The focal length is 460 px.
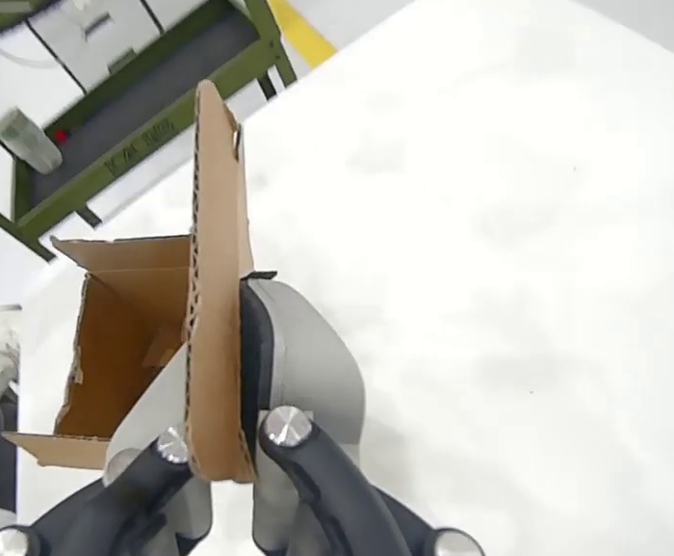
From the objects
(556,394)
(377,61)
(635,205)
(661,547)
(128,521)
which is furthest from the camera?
(377,61)

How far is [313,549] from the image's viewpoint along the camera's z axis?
77mm

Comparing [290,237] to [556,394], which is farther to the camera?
[290,237]

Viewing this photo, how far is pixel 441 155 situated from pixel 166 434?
30.4 cm

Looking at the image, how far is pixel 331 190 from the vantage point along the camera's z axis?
366 millimetres

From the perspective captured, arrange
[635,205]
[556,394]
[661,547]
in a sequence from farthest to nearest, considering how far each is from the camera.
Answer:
[635,205] → [556,394] → [661,547]

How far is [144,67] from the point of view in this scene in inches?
36.21

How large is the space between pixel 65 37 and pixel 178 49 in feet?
1.768

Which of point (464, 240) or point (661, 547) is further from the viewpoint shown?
point (464, 240)

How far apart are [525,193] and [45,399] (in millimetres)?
418

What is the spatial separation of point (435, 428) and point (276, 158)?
0.263 meters

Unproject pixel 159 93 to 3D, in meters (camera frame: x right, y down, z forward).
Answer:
(-0.342, -0.360, 0.866)

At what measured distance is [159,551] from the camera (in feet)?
0.242

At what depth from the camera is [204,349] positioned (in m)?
0.093

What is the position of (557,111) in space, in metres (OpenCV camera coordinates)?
(0.144, -0.110, 0.329)

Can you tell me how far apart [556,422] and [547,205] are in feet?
0.430

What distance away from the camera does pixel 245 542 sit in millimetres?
262

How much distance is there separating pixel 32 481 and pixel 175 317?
25.6cm

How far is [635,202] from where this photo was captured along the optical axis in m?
0.282

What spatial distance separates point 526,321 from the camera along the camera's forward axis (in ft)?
0.889

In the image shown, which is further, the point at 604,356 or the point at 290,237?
the point at 290,237

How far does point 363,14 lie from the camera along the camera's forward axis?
130.5 centimetres

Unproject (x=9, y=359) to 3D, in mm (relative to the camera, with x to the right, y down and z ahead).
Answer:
(-438, 107, 544)
